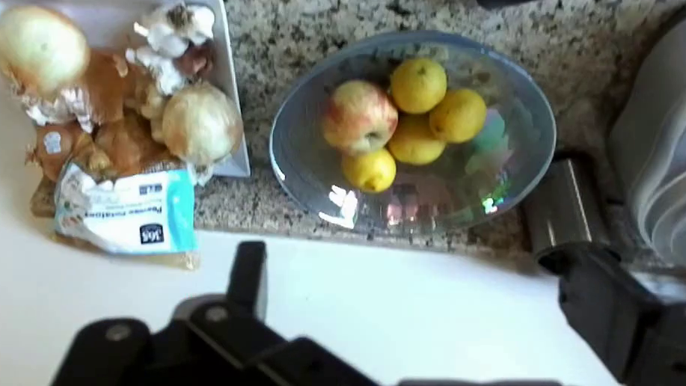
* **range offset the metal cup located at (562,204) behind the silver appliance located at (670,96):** 4.9 inches.
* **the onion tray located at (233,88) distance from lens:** 24.2 inches.
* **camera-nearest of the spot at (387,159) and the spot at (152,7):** The spot at (152,7).
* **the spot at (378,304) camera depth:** 27.1 inches.
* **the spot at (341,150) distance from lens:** 24.9 inches.
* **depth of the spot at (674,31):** 21.9 inches.
